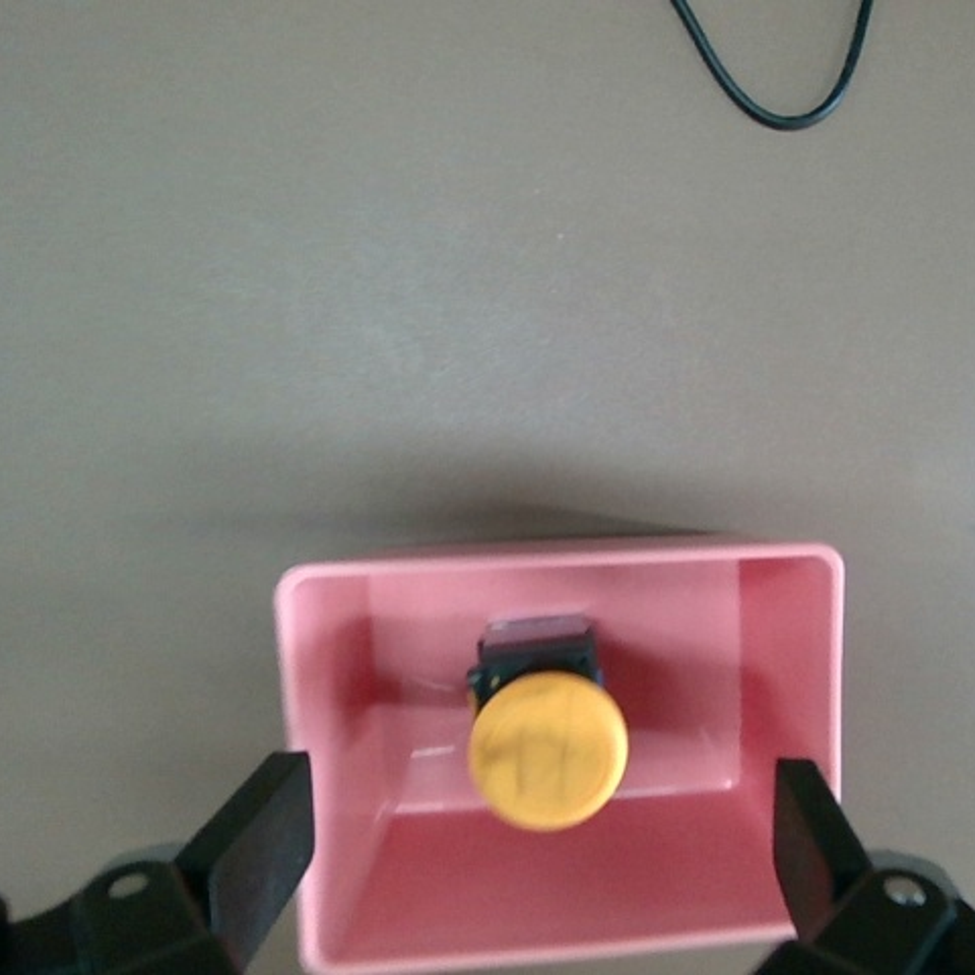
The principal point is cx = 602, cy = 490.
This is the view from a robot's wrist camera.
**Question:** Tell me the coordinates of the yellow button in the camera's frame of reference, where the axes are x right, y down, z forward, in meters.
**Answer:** (-0.014, 0.061, 0.187)

